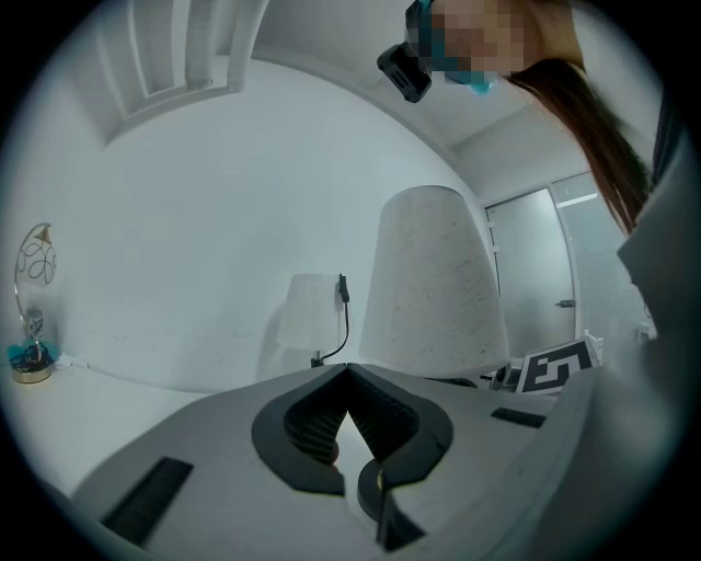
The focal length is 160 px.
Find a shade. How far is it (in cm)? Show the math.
Position in the image: (312, 305)
Endpoints: (307, 350), (312, 274)
Apparent size = √((312 − 307)² + (350 − 274)²) = 76 px
True size ≈ 15.9 cm
Distance = focal length × true size ÷ apparent size = 160 × 15.9 ÷ 76 = 33.5 cm
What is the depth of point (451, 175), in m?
1.36
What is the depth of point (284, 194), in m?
0.52
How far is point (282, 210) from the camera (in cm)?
51.6
